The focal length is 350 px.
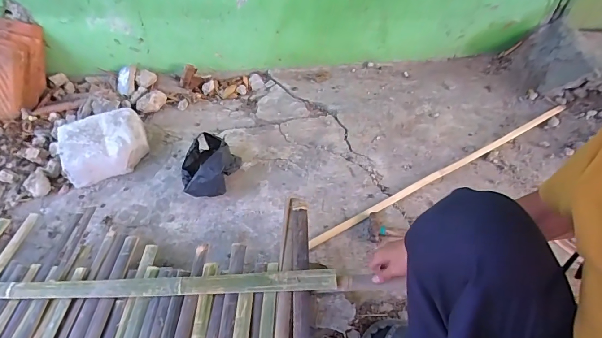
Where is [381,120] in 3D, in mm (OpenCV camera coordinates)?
(269, -162, 1182)

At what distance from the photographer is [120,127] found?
1.083 meters

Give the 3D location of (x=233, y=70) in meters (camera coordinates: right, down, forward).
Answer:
(-0.263, -0.385, 1.370)

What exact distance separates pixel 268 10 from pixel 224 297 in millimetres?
933

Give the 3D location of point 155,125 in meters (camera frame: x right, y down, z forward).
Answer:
(-0.508, -0.151, 1.229)

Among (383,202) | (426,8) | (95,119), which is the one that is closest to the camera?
(383,202)

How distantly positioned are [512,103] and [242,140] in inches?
36.44

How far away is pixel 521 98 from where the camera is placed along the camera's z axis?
1.207 m

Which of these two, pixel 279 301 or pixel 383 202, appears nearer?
pixel 279 301

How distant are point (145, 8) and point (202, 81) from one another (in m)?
0.302

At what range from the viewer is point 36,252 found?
924 mm

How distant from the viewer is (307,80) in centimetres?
132.4

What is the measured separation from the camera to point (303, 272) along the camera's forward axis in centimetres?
71.0

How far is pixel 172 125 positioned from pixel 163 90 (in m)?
0.208

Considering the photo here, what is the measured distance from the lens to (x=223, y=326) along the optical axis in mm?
679

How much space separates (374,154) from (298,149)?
237mm

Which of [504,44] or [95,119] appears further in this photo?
[504,44]

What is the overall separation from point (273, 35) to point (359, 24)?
1.002 ft

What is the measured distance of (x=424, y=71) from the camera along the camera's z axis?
4.360 ft

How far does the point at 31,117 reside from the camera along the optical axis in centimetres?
121.8

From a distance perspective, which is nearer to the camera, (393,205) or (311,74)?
(393,205)

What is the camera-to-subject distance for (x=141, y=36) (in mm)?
1263

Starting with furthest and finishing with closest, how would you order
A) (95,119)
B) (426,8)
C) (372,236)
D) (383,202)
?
(426,8)
(95,119)
(383,202)
(372,236)
